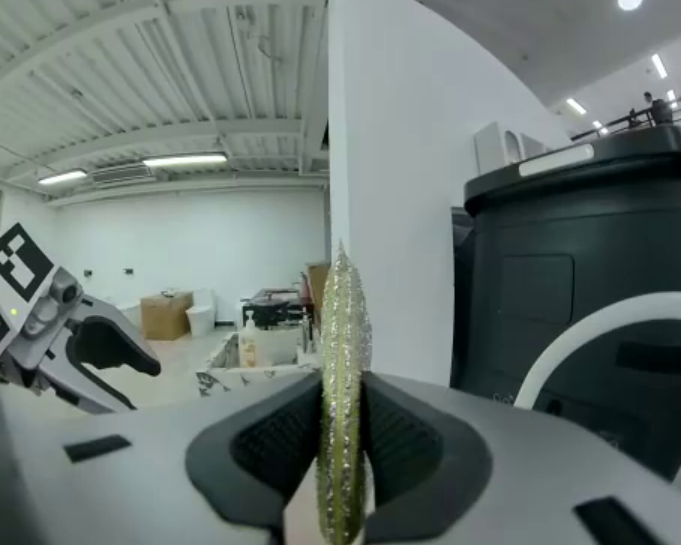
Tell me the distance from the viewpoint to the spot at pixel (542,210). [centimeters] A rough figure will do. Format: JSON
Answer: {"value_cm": 32}
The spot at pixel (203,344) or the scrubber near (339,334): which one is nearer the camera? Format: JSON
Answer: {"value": "scrubber near (339,334)"}
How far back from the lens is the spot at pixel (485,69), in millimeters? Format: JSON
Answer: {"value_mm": 1601}
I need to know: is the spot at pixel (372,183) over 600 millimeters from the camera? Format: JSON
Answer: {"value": false}
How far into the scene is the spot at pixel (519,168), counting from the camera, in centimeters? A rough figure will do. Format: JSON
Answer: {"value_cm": 31}
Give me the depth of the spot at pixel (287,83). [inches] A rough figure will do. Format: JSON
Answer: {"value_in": 71}
